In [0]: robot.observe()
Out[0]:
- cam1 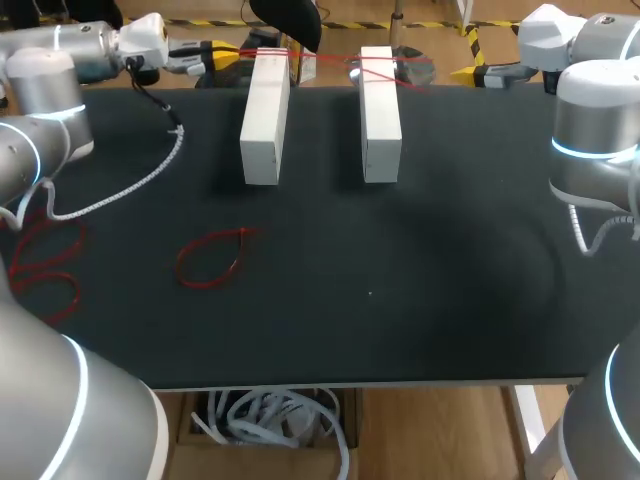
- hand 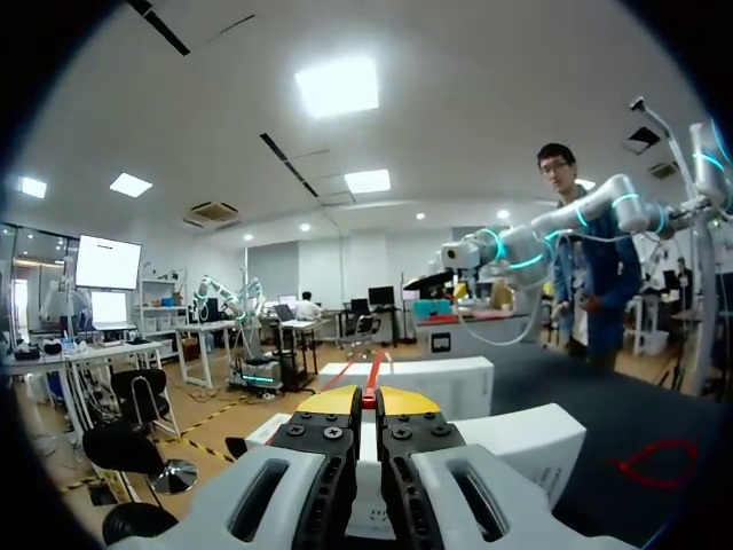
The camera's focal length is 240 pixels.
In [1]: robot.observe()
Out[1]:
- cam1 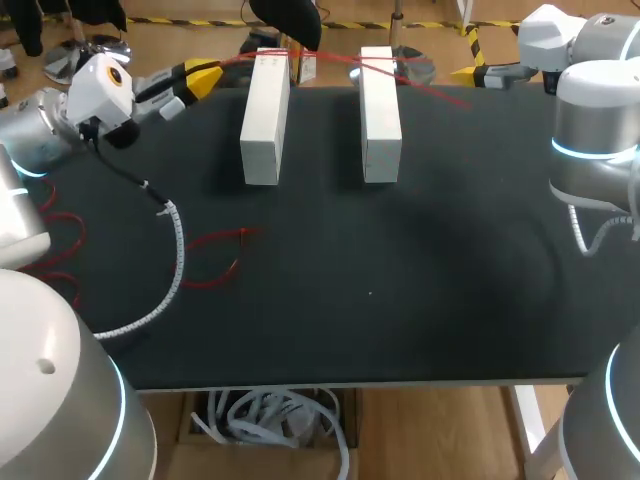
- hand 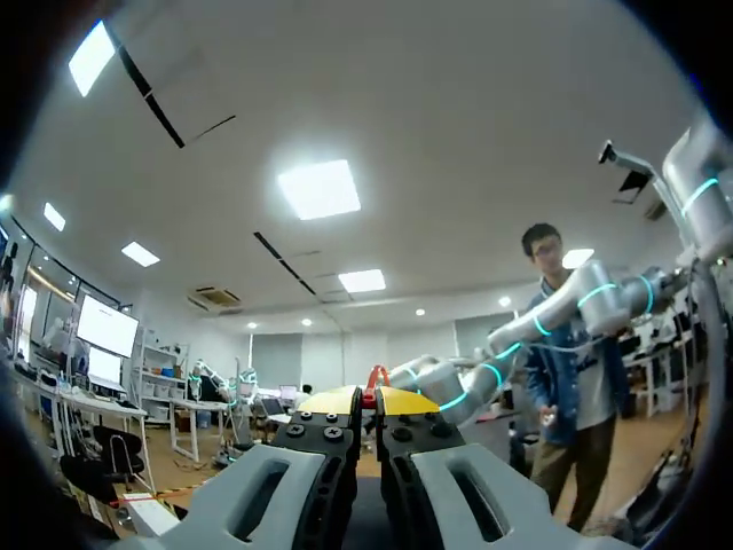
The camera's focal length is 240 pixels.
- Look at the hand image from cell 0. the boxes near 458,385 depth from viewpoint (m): 0.3
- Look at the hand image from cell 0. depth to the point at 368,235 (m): 5.5
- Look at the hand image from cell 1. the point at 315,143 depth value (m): 1.5
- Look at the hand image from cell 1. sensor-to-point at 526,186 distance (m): 1.9
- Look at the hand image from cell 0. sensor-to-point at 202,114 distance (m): 1.3
